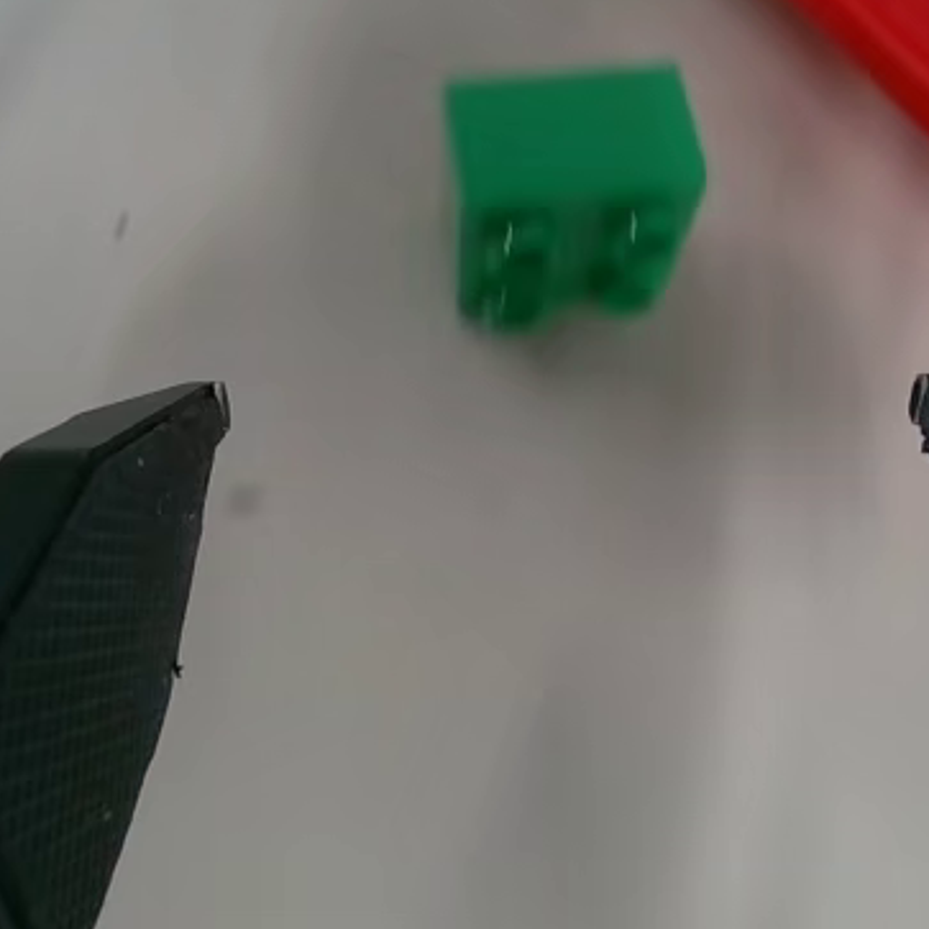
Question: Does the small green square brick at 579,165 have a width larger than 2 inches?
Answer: no

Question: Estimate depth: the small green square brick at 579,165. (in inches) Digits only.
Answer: 4.6

